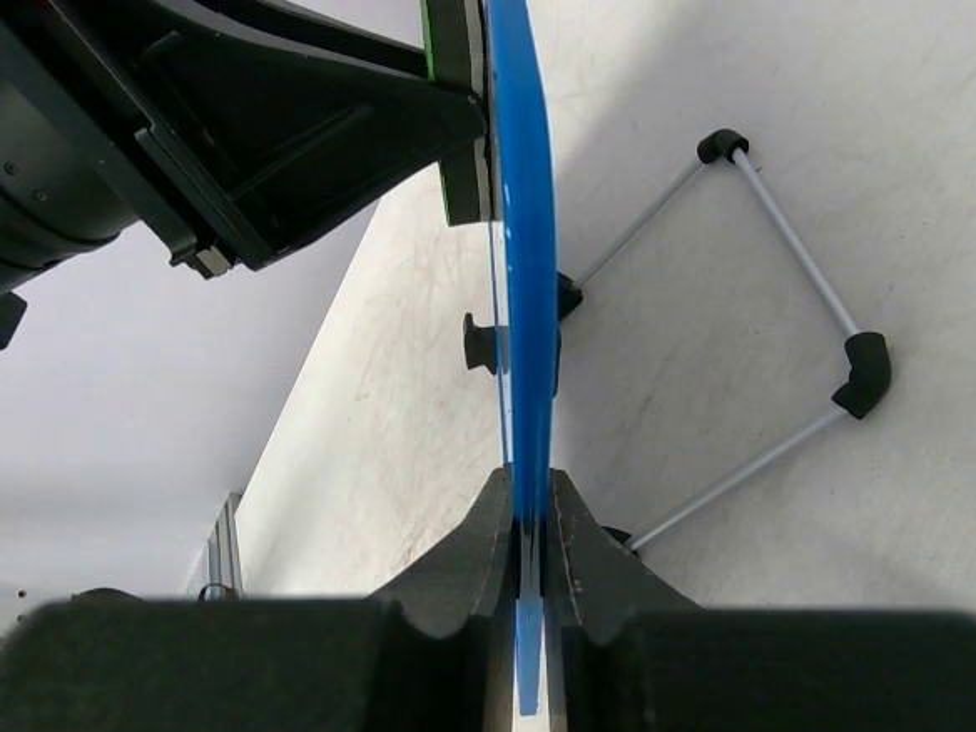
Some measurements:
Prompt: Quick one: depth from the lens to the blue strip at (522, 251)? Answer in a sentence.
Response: Along the camera's viewing axis, the blue strip at (522, 251) is 3.1 inches out.

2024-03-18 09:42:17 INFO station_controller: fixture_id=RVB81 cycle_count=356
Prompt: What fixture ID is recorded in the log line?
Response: The fixture ID recorded in the log line is RVB81.

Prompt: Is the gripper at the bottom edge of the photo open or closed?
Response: Closed on an object

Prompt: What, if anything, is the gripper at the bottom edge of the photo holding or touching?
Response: The gripper is holding a long, thin blue object between its fingers.

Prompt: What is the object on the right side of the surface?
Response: It is a frame made of thin grey rods joined by black corner connectors.

